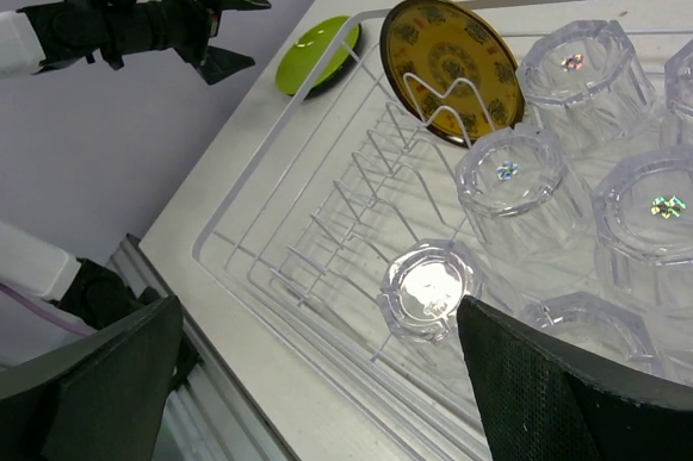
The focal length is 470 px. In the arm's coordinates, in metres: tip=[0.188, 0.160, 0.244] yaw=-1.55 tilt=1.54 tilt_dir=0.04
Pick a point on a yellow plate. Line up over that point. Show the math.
Yellow plate: pixel (434, 39)
Going straight down, the gripper lands at: (545, 437)
Error right in the image: about 0.027 m, ignoring height (the point only appears left of the landing spot because of the viewpoint)
Error up in the image: about 0.287 m
Image right, in the arm's axes = (cos(yaw), sin(yaw)) = (cos(-1.55), sin(-1.55)) = (0.021, -1.000)
Image up, in the arm's axes = (-sin(yaw), cos(yaw)) = (1.000, 0.021)
Move = error right * image right + error up * image up = 0.027 * (0.021, -1.000) + 0.287 * (1.000, 0.021) = (0.288, -0.021) m
New position = tip + move = (0.188, 0.160) + (0.288, -0.021) = (0.476, 0.139) m
Length of the move = sqrt(0.288^2 + (-0.021)^2) = 0.289 m
Lined up already (within 0.02 m)? 0.289 >= 0.02, so no
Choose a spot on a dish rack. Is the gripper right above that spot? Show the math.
Dish rack: pixel (354, 185)
Going straight down, the gripper lands at: (545, 437)
Error right in the image: about -0.129 m
Error up in the image: about 0.293 m
Image right, in the arm's axes = (cos(yaw), sin(yaw)) = (cos(-1.55), sin(-1.55)) = (0.021, -1.000)
Image up, in the arm's axes = (-sin(yaw), cos(yaw)) = (1.000, 0.021)
Move = error right * image right + error up * image up = -0.129 * (0.021, -1.000) + 0.293 * (1.000, 0.021) = (0.290, 0.135) m
New position = tip + move = (0.188, 0.160) + (0.290, 0.135) = (0.478, 0.295) m
Length of the move = sqrt(0.290^2 + 0.135^2) = 0.320 m
Lined up (within 0.02 m)? 0.320 >= 0.02, so no
